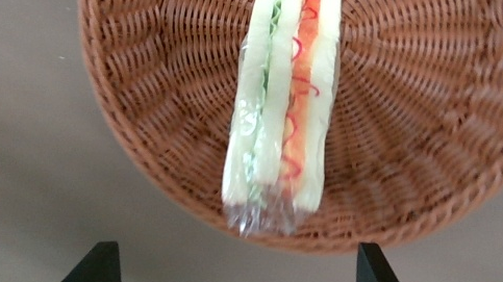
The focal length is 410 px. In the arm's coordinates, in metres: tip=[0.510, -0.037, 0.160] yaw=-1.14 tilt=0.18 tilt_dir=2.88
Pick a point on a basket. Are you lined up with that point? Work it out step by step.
Basket: at (435, 21)
Spot straight below the gripper: (252, 212)
Offset right in the picture ≈ 0.104 m
Offset up in the picture ≈ 0.081 m
Picture right, in the arm's axes = (cos(yaw), sin(yaw)) = (cos(-1.14), sin(-1.14)) = (0.418, -0.909)
Picture up, in the arm's axes = (-sin(yaw), cos(yaw)) = (0.909, 0.418)
Move = offset right × picture right + offset up × picture up = 0.104 × (0.418, -0.909) + 0.081 × (0.909, 0.418) = (0.117, -0.061) m
Goal = tip + move = (0.510, -0.037) + (0.117, -0.061) = (0.627, -0.098) m
Distance to move = √(0.117² + (-0.061)²) = 0.132 m
Lined up (within 0.02 m)? 0.132 ≥ 0.02, so no
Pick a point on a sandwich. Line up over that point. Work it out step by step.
Sandwich: at (284, 104)
Spot straight below the gripper: (252, 212)
Offset right in the picture ≈ 0.013 m
Offset up in the picture ≈ 0.045 m
Picture right, in the arm's axes = (cos(yaw), sin(yaw)) = (cos(-1.14), sin(-1.14)) = (0.418, -0.909)
Picture up, in the arm's axes = (-sin(yaw), cos(yaw)) = (0.909, 0.418)
Move = offset right × picture right + offset up × picture up = 0.013 × (0.418, -0.909) + 0.045 × (0.909, 0.418) = (0.046, 0.007) m
Goal = tip + move = (0.510, -0.037) + (0.046, 0.007) = (0.556, -0.030) m
Distance to move = √(0.046² + 0.007²) = 0.047 m
Lined up to begin with (within 0.02 m)? 0.047 ≥ 0.02, so no
